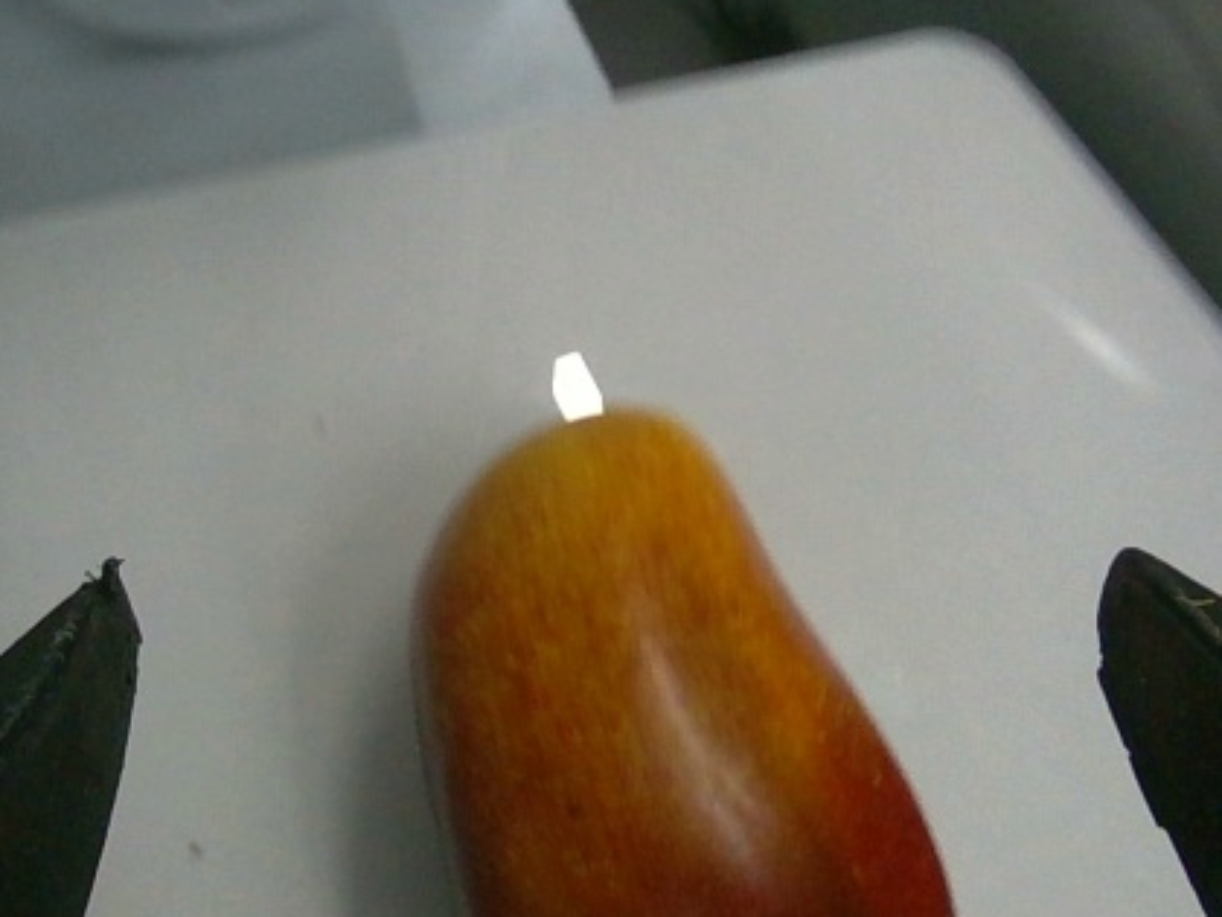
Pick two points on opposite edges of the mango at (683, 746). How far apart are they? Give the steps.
True span ≈ 5.5 cm
Opposite edges: (447, 808), (858, 701)
Apparent span = √((858 − 447)² + (808 − 701)²) = 425 px
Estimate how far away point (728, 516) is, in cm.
16.4
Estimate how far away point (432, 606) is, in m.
0.157
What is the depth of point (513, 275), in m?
0.247
